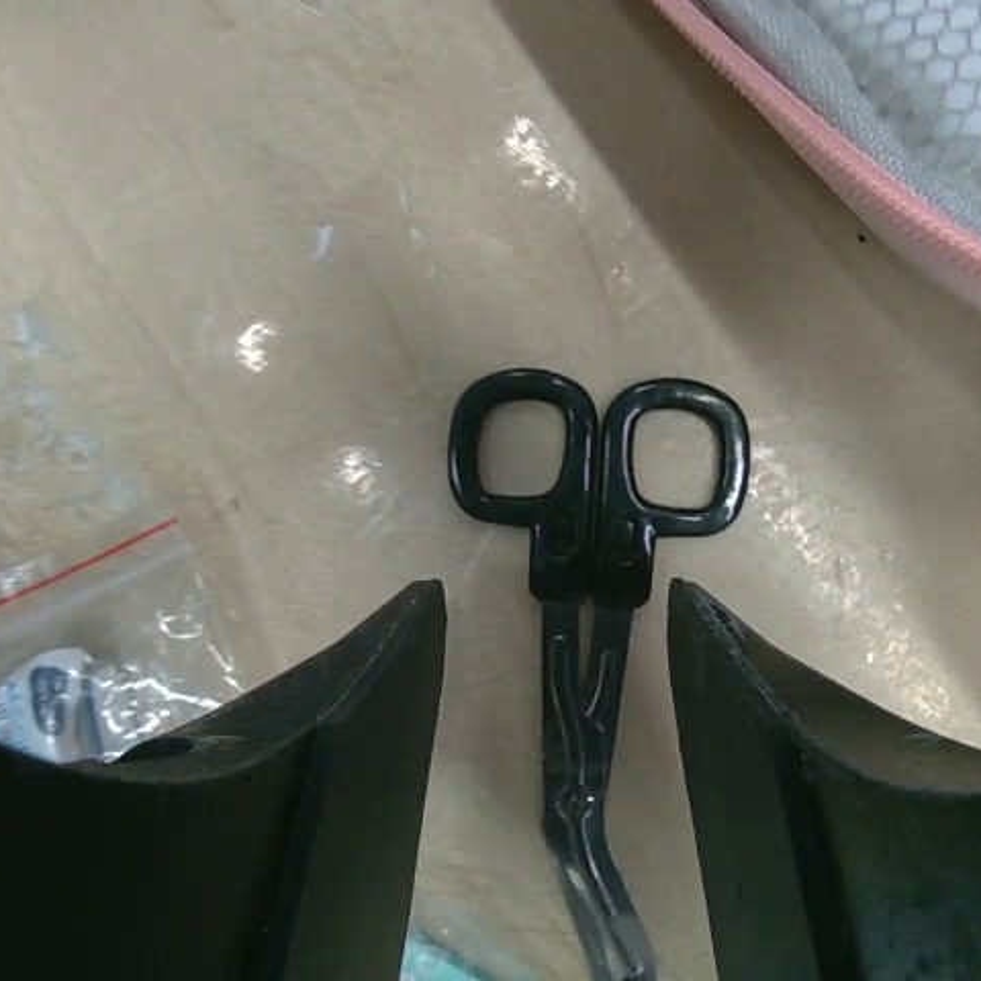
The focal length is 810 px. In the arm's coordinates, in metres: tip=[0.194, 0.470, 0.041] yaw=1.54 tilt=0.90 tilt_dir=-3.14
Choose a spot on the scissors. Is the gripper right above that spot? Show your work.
Scissors: pixel (577, 563)
Going straight down, the gripper lands at: (560, 590)
Error right in the picture ≈ 0.004 m
Error up in the picture ≈ 0.006 m
Picture right, in the arm's axes = (cos(yaw), sin(yaw)) = (cos(1.54), sin(1.54)) = (0.031, 1.000)
Picture up, in the arm's axes = (-sin(yaw), cos(yaw)) = (-1.000, 0.031)
Move = error right * picture right + error up * picture up = 0.004 * (0.031, 1.000) + 0.006 * (-1.000, 0.031) = (-0.006, 0.004) m
New position = tip + move = (0.194, 0.470) + (-0.006, 0.004) = (0.188, 0.474) m
Distance to move = sqrt((-0.006)^2 + 0.004^2) = 0.007 m
Lined up (within 0.02 m)? 0.007 < 0.02, so yes
